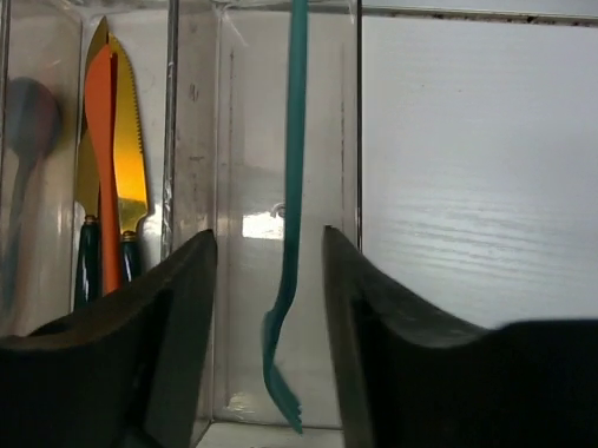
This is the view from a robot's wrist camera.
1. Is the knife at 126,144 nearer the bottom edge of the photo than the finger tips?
no
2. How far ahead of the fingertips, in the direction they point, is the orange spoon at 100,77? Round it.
12 centimetres
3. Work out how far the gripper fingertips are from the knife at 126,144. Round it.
13 centimetres
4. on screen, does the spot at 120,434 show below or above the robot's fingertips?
below
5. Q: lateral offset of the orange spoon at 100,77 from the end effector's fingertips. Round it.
left 9 centimetres
